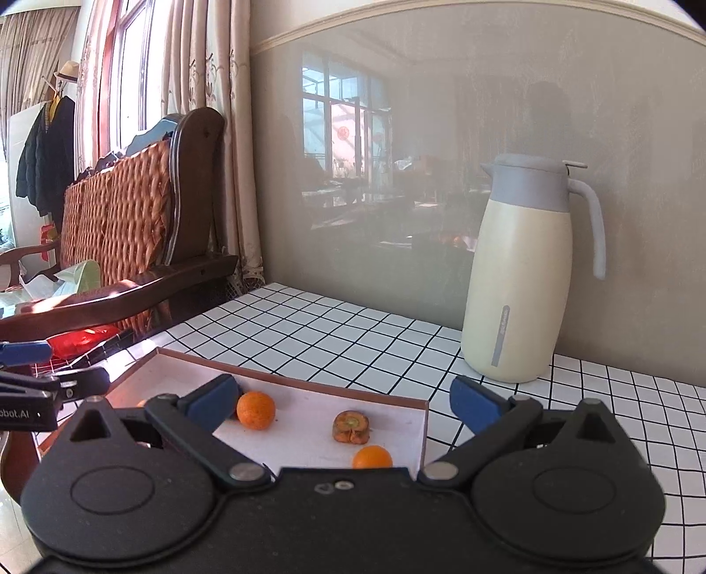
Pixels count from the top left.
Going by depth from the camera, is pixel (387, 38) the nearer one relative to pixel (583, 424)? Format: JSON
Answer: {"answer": false}
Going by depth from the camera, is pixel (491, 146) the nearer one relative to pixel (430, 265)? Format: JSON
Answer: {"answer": true}
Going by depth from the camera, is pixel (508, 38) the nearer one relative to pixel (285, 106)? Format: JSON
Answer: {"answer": true}
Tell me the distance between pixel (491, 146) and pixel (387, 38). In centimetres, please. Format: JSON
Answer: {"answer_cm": 26.1}
